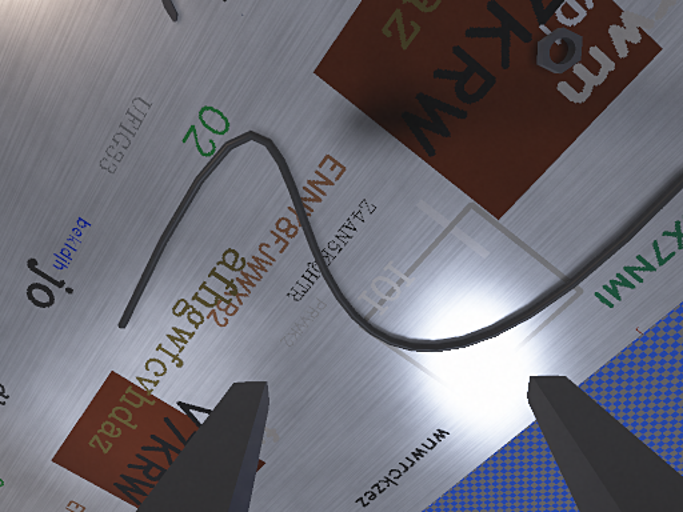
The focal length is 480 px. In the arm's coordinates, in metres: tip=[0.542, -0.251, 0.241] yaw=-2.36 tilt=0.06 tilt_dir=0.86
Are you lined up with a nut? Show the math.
Nut: pixel (571, 55)
Where the gripper would land: (386, 187)
Error right in the picture ≈ 0.097 m
Error up in the picture ≈ 0.072 m
Picture right, in the arm's axes = (cos(yaw), sin(yaw)) = (cos(-2.36), sin(-2.36)) = (-0.710, -0.704)
Picture up, in the arm's axes = (-sin(yaw), cos(yaw)) = (0.704, -0.710)
Move = error right × picture right + error up × picture up = 0.097 × (-0.710, -0.704) + 0.072 × (0.704, -0.710) = (-0.018, -0.119) m
Goal = tip + move = (0.542, -0.251) + (-0.018, -0.119) = (0.524, -0.370) m
Length of the move = √((-0.018)² + (-0.119)²) = 0.120 m
Lined up (within 0.02 m)? 0.120 ≥ 0.02, so no
